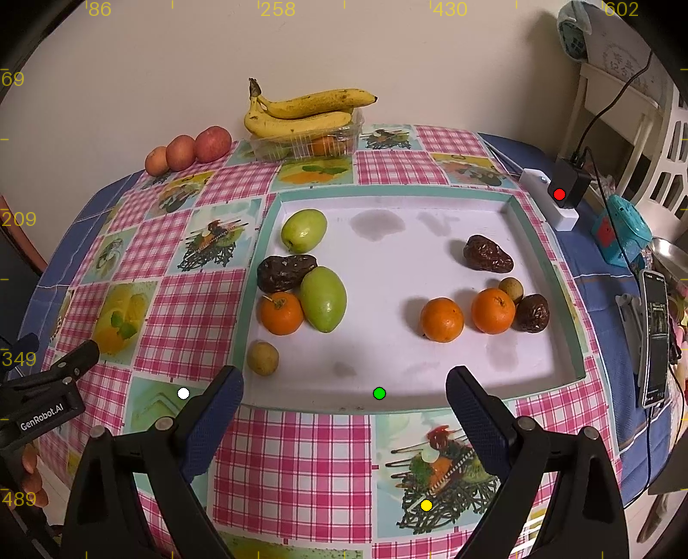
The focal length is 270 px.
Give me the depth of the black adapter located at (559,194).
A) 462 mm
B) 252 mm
B
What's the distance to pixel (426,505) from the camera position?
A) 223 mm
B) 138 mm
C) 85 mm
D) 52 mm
B
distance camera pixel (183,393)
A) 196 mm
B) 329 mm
A
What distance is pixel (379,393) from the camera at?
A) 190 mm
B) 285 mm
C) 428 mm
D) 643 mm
A
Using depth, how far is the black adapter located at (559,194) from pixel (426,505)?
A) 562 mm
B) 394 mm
B
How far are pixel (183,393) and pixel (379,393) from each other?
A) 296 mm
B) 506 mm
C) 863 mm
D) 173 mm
D
